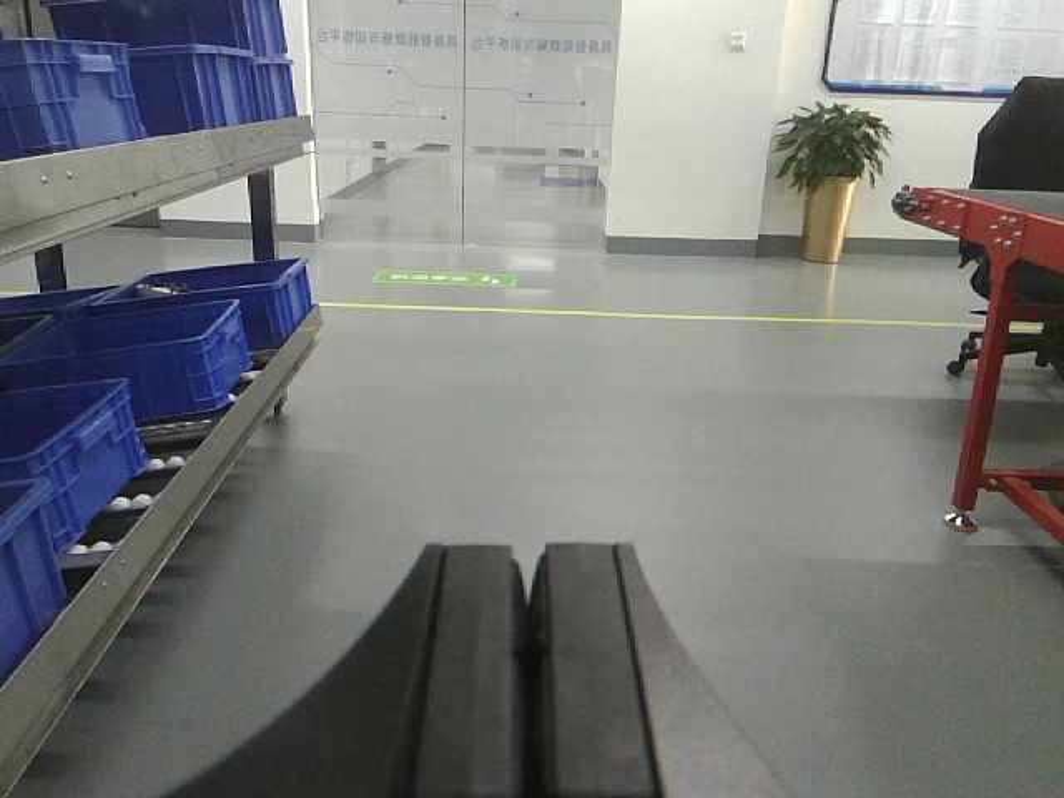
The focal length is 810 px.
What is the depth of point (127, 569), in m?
1.187
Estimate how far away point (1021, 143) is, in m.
3.099
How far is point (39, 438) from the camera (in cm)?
144.5
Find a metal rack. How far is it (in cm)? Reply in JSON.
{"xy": [75, 192], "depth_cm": 100.8}
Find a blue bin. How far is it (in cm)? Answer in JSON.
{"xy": [30, 581], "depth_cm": 99.5}
